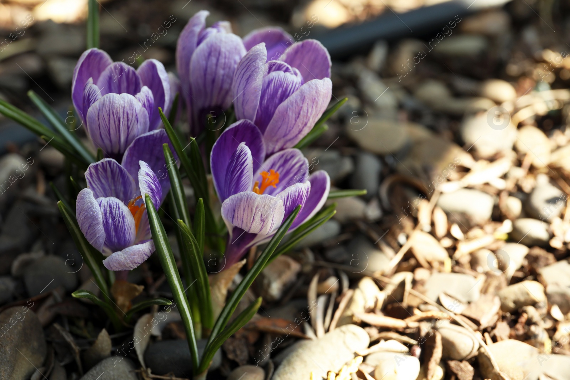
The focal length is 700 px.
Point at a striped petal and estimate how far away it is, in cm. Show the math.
Position in the image: (90, 219)
Edge pixels: (82, 189), (99, 251)
Apparent size = √((99 − 82)² + (251 − 189)²) = 64 px
Real size ≈ 2.3 cm
Distance from the camera = focal length × real size / apparent size = 700 × 2.3 / 64 = 25.2 cm
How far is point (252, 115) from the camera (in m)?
0.270
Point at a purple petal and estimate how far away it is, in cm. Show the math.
Position in the image: (213, 74)
Edge pixels: (198, 129), (226, 33)
Apparent size = √((226 − 198)² + (129 − 33)²) = 100 px
Real size ≈ 4.0 cm
Distance from the camera = focal length × real size / apparent size = 700 × 4.0 / 100 = 28.0 cm
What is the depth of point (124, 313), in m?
0.285
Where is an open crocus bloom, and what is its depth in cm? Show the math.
Position in the image: (260, 187)
Edge pixels: (236, 122), (276, 228)
Apparent size = √((276 − 236)² + (228 − 122)²) = 113 px
Real size ≈ 4.3 cm
Distance from the camera = focal length × real size / apparent size = 700 × 4.3 / 113 = 26.6 cm
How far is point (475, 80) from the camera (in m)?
0.486
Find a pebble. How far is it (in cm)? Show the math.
Position in the image: (468, 204)
Edge pixels: (437, 200), (492, 208)
Apparent size = √((492 − 437)² + (208 − 200)²) = 56 px
Real size ≈ 3.0 cm
Distance from the camera = focal length × real size / apparent size = 700 × 3.0 / 56 = 37.5 cm
